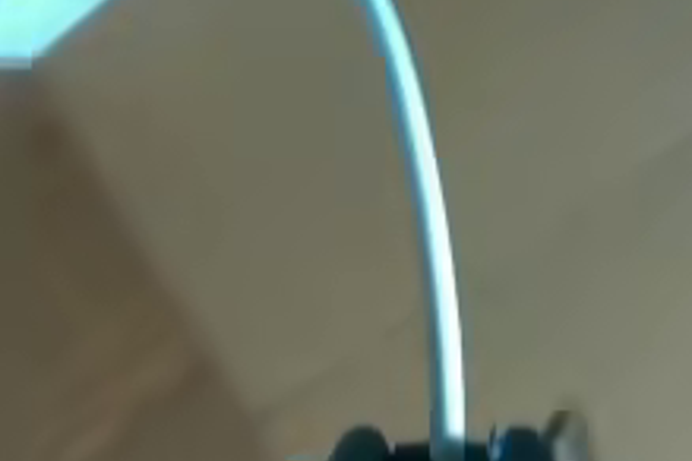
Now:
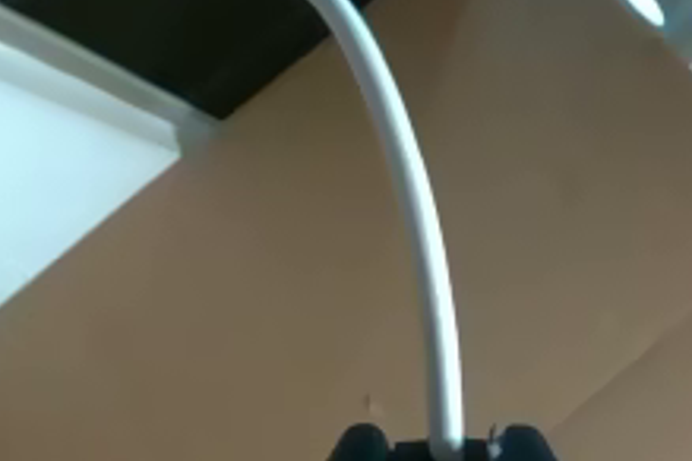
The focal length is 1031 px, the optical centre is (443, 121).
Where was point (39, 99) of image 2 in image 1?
out of view
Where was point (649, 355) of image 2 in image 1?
out of view
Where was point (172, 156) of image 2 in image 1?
out of view
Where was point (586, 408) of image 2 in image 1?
out of view
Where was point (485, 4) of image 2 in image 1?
out of view
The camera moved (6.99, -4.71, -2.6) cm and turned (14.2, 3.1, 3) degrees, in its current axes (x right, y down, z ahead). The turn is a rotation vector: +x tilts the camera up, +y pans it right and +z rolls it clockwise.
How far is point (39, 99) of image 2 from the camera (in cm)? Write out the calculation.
Same point in image 1: out of view, so can't triangulate
Depth: about 75.0 cm
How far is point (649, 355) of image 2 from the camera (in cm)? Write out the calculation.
Same point in image 1: out of view, so can't triangulate
Depth: about 87.7 cm
